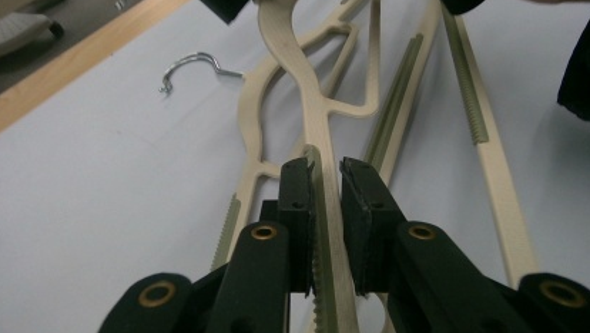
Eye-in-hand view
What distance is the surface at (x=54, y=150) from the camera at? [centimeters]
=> 25.5
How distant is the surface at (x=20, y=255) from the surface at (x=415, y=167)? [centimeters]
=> 27.2
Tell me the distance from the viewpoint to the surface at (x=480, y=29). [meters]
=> 0.255
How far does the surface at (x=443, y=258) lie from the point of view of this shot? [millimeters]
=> 61
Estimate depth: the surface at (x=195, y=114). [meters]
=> 0.252
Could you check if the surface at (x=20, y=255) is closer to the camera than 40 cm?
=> yes
